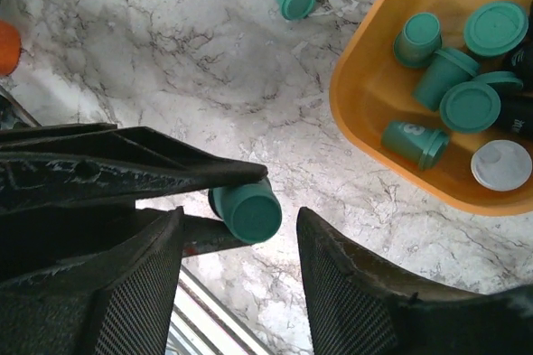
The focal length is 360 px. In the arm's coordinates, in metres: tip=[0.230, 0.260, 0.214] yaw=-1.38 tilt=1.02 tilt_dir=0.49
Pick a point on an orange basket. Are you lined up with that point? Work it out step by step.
Orange basket: at (371, 86)
Spot straight below the gripper: (241, 218)
Gap right in the image: about 0.037 m
Gap up in the image: about 0.107 m
Image right, in the arm's axes = (cos(yaw), sin(yaw)) = (cos(-1.38), sin(-1.38)) = (0.190, -0.982)
Image up, in the arm's axes = (-sin(yaw), cos(yaw)) = (0.982, 0.190)
Move = gap right * image right + gap up * image up = 0.037 * (0.190, -0.982) + 0.107 * (0.982, 0.190) = (0.112, -0.016) m
New position = tip + move = (0.230, 0.260) + (0.112, -0.016) = (0.342, 0.244) m
Length of the move = sqrt(0.112^2 + (-0.016)^2) = 0.113 m
Lined up (within 0.02 m)? 0.113 >= 0.02, so no
